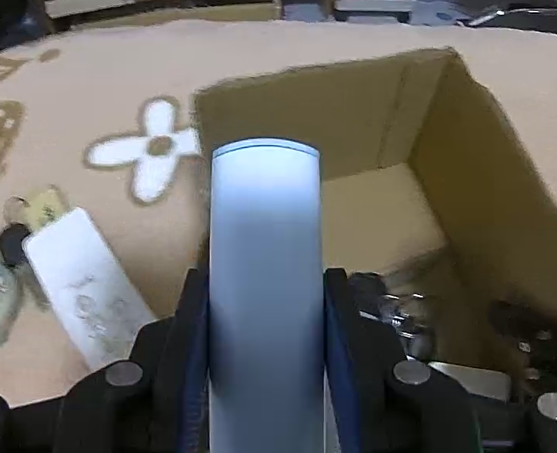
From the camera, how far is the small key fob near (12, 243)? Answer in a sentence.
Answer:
From the viewpoint of this photo, the small key fob near (12, 243) is 29.1 cm away.
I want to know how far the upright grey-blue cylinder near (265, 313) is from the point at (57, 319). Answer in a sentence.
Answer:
The segment joining the upright grey-blue cylinder near (265, 313) and the point at (57, 319) has a length of 21.9 cm.
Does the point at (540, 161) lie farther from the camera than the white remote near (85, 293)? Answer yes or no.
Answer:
Yes
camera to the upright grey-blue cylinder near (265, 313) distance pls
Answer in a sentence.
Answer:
In this image, the depth of the upright grey-blue cylinder near (265, 313) is roughly 10.5 cm.
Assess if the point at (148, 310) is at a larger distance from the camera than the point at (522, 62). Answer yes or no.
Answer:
No
